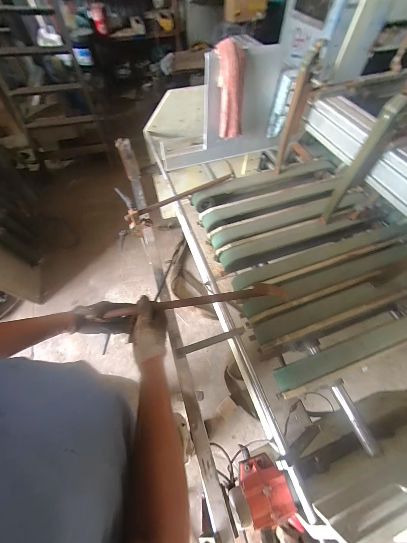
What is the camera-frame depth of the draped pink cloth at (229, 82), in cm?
65.3
